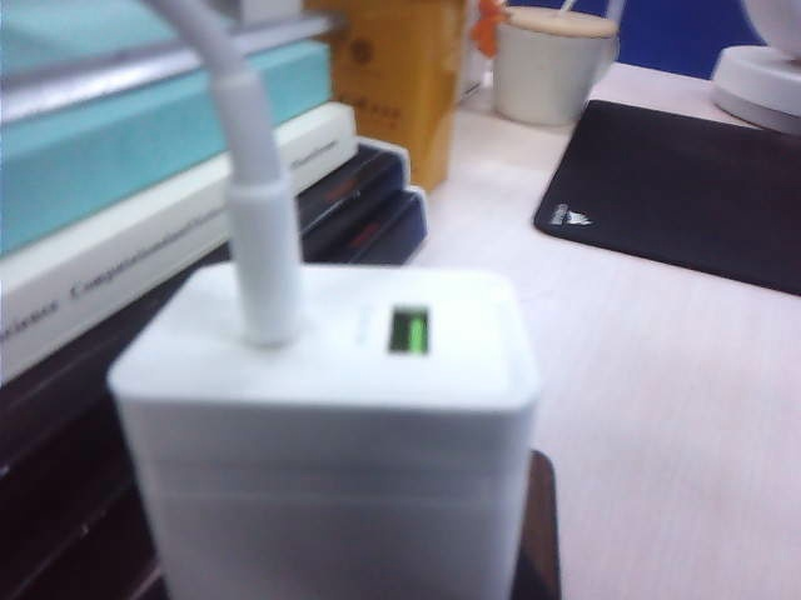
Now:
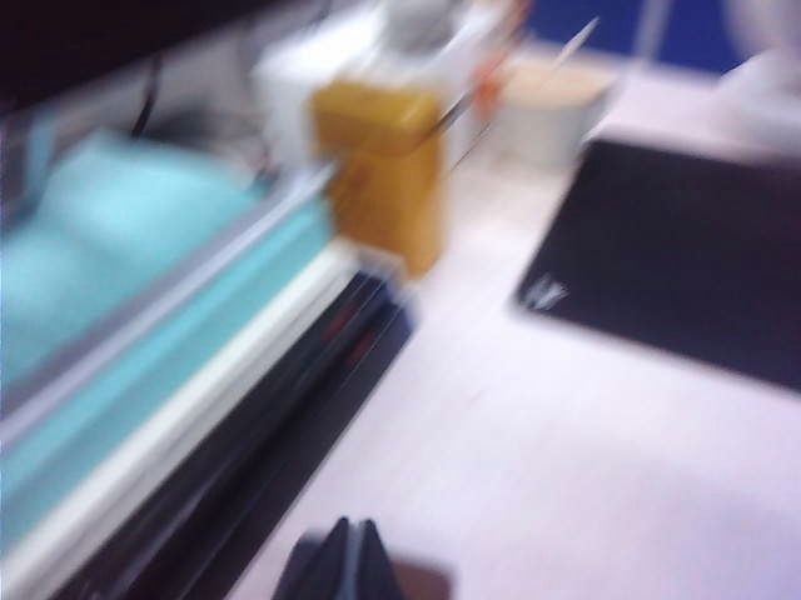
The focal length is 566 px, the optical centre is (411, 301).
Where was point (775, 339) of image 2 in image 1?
out of view
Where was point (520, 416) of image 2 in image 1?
[571, 325]
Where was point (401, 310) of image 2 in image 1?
[416, 201]
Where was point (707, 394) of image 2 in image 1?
[783, 311]
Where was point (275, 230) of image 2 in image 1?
[267, 56]
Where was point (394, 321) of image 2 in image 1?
[407, 214]
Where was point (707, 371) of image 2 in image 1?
[775, 290]
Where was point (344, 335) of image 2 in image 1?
[350, 208]
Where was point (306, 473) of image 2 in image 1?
hidden
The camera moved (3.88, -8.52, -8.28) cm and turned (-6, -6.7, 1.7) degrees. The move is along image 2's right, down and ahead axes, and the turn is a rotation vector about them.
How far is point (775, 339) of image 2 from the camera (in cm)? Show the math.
Match in image 1: out of view, so can't triangulate
Estimated depth ≈ 37.4 cm
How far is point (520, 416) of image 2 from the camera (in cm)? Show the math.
Match in image 1: (571, 325)
Lens distortion: small
Without the rotation = (571, 325) rotated by (6, 6.7, -1.7) degrees = (645, 259)
Parallax in y = 259 - 416 = -157 px
Pixels from centre = 259 - 301 = -42 px
Depth = (focal length * move down - pixels from centre * move ahead) / parallax = (566 * (-8.52) - (-42) * (-8.28)) / (-157) = (-4822.32 - 347.76) / (-157) = -5170.08 / (-157) = 32.9 cm
